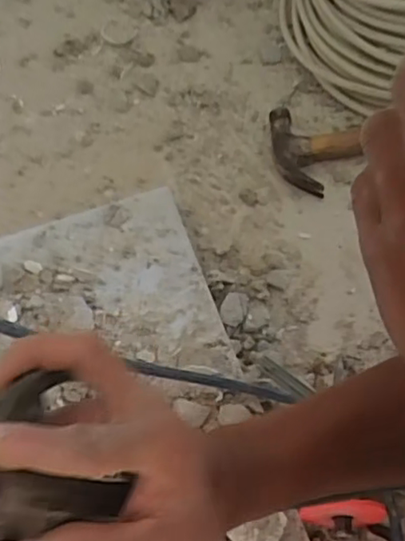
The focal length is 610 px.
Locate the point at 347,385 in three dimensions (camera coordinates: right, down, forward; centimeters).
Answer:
(8.9, 7.1, 36.8)

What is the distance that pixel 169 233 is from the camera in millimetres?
680

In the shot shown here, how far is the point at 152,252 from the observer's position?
2.204ft

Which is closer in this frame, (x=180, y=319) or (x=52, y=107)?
(x=180, y=319)

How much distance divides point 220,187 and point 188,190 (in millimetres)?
37

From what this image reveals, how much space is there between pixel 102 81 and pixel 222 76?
0.492 feet

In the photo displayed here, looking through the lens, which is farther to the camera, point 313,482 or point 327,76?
point 327,76

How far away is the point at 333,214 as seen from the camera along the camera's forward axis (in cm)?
70.0

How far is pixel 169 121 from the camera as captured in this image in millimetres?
773

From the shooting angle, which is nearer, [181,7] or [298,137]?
[298,137]

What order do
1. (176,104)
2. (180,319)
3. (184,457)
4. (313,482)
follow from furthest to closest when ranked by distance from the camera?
(176,104) > (180,319) > (313,482) > (184,457)

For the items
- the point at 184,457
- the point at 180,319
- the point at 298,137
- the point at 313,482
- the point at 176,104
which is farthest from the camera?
the point at 176,104

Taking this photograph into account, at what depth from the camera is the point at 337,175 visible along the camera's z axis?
71.5 centimetres

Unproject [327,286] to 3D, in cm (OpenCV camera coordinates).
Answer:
(13.7, 1.8, 66.4)

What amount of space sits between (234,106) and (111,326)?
32.1 centimetres

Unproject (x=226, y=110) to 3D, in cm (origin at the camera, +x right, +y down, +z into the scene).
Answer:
(3.1, -19.5, 77.3)

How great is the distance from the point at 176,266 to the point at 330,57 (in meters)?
0.317

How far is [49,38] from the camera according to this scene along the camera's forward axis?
851 mm

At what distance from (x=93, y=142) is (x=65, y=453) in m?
0.588

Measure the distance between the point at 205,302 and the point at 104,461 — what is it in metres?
0.400

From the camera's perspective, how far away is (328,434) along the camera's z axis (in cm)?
33.9

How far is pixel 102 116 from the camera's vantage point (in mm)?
787

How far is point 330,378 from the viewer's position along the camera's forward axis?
0.620m
